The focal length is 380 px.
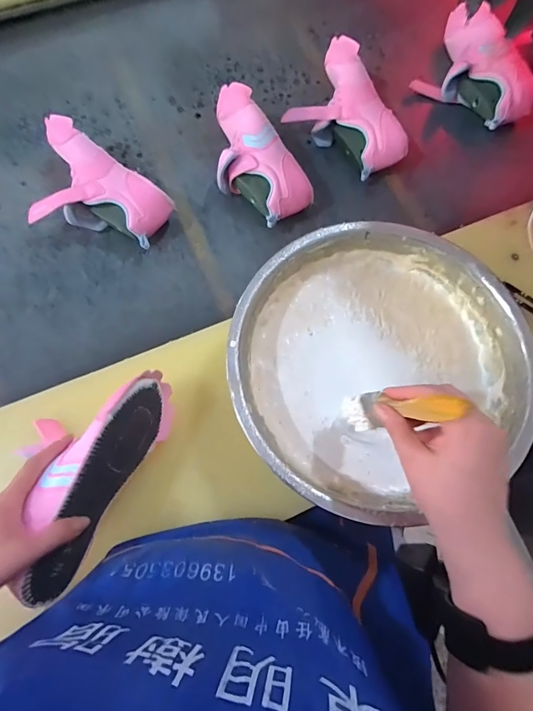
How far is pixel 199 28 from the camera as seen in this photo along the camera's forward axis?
755 millimetres

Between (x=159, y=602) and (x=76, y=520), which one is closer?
(x=159, y=602)

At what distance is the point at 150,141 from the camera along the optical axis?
677 mm

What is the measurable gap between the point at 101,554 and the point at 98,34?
0.92m

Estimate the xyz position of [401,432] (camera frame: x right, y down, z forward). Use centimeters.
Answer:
(11.2, 6.3, 31.5)

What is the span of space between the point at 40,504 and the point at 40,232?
0.45m

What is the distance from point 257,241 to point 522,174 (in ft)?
1.60

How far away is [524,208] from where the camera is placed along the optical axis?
22.95 inches

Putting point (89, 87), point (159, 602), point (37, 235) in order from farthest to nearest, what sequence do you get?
point (89, 87) > point (37, 235) > point (159, 602)

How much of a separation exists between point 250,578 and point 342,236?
382 millimetres

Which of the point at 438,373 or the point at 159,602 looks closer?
the point at 159,602

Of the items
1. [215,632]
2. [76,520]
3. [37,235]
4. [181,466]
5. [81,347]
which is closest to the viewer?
[215,632]

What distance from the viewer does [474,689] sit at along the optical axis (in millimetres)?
260

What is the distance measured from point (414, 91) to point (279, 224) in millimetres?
397

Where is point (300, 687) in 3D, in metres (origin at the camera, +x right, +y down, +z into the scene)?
(0.019, 0.181, 0.208)

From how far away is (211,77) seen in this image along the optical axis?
719 mm

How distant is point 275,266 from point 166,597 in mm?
343

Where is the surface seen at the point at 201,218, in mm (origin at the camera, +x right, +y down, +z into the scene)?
(-107, -227, 631)

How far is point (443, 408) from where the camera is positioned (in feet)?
0.91

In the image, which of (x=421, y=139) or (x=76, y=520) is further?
(x=421, y=139)

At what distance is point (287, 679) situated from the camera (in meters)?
0.21

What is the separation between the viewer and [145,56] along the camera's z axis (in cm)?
72.9

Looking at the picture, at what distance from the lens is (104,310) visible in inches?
22.48
